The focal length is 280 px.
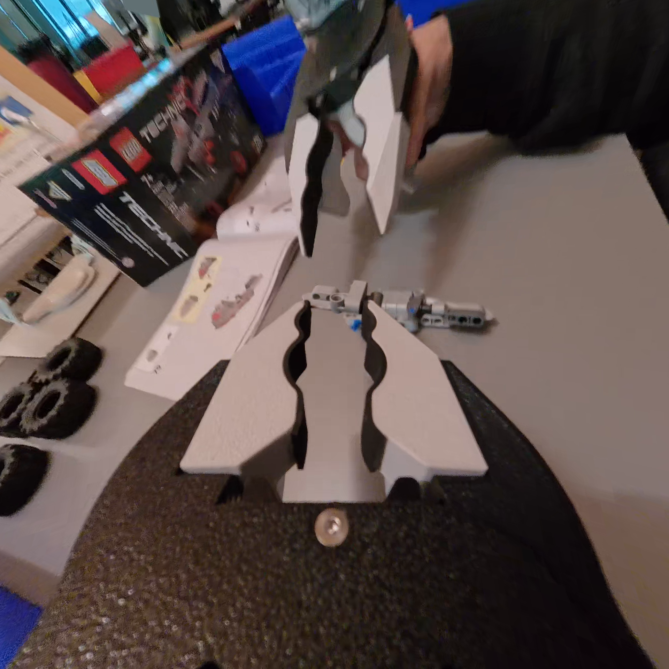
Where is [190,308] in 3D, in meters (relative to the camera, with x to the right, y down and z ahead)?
(-0.157, -0.029, 0.304)

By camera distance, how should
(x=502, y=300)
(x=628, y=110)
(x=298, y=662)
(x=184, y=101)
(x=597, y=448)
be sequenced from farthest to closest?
(x=184, y=101) → (x=628, y=110) → (x=502, y=300) → (x=597, y=448) → (x=298, y=662)

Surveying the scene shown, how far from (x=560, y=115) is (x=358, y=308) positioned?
10.50 inches

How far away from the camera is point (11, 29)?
4.066 metres

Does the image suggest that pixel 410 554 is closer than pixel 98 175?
Yes

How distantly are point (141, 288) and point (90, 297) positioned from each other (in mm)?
93

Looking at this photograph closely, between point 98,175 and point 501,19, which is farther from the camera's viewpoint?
point 98,175

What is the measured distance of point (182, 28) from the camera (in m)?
2.774

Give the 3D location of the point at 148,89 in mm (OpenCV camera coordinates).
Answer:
(-201, -265, 303)

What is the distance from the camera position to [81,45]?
3.916 m

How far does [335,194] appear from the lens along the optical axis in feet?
0.751

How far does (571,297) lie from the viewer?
18.0 cm

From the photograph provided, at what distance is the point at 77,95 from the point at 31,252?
12.78 inches

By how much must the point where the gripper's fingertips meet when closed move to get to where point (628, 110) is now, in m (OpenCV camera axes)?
(0.242, -0.170, 0.079)

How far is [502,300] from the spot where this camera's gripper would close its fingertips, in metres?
0.124

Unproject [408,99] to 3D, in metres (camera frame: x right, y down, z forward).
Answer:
(0.043, -0.137, 0.163)

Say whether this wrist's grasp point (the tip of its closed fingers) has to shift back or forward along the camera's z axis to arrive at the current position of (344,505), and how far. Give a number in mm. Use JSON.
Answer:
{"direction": "back", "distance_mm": 99}

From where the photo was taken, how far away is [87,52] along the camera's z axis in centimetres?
389.8

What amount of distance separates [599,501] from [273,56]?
804 mm

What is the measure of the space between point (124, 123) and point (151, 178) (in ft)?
0.159

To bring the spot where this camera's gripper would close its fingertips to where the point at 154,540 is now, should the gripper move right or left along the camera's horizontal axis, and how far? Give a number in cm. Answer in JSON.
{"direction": "left", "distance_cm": 3.3}

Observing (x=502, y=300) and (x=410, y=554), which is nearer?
(x=410, y=554)

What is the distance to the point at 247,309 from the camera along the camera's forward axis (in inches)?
10.70

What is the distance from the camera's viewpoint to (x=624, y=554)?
0.383 feet

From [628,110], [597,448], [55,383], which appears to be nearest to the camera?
[597,448]

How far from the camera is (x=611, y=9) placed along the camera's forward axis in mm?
204

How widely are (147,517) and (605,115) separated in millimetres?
388
